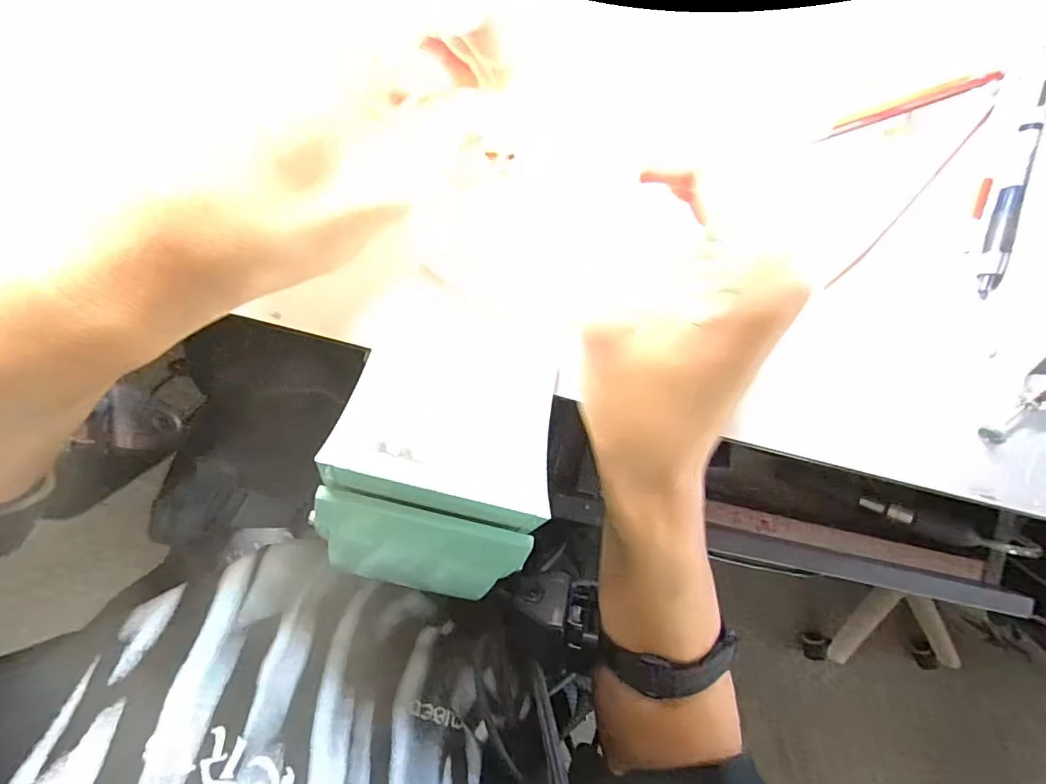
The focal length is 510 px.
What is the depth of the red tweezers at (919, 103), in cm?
25.7
